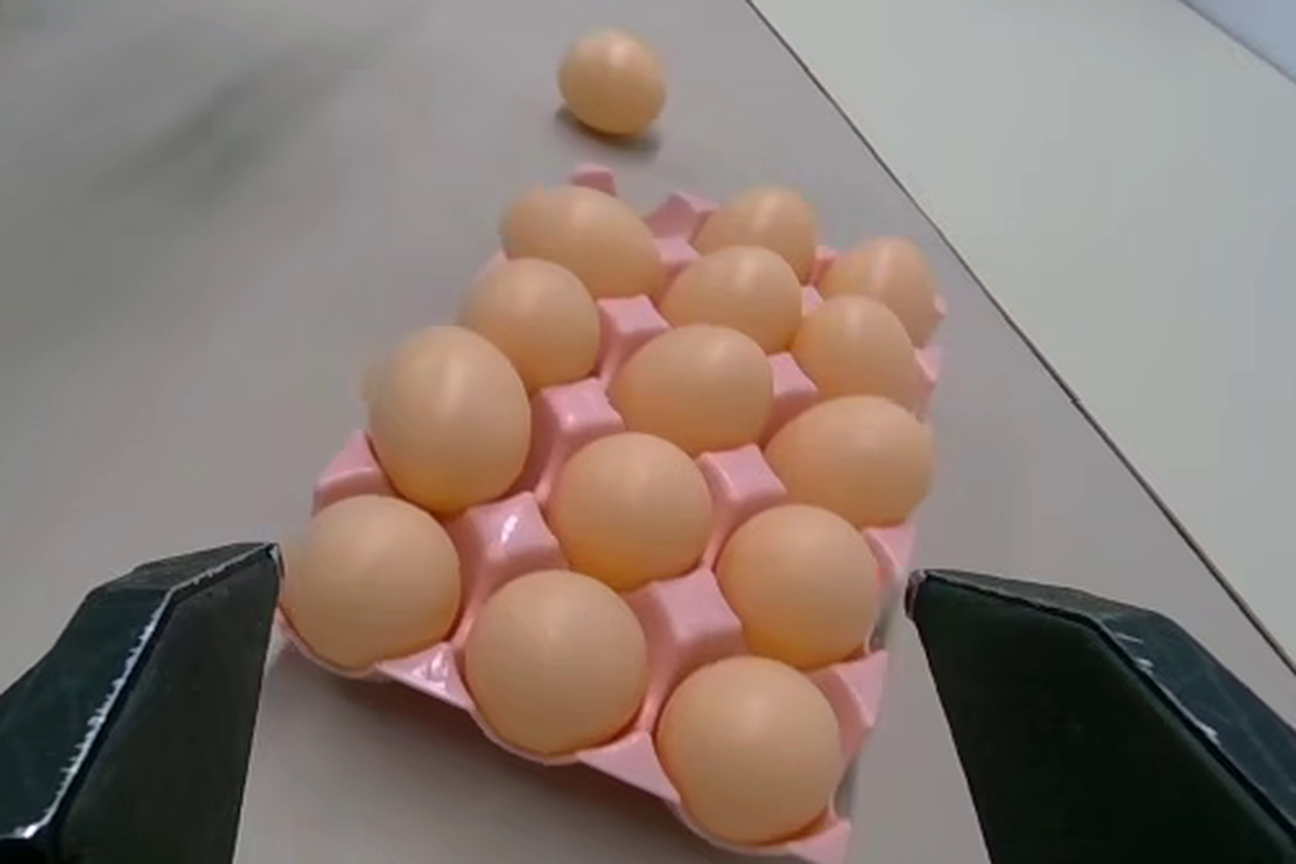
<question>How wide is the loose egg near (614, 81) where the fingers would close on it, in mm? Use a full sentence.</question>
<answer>The width of the loose egg near (614, 81) is 48mm.</answer>
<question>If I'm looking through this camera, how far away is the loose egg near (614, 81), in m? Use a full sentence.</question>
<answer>The camera sees the loose egg near (614, 81) at a depth of 0.421m.</answer>
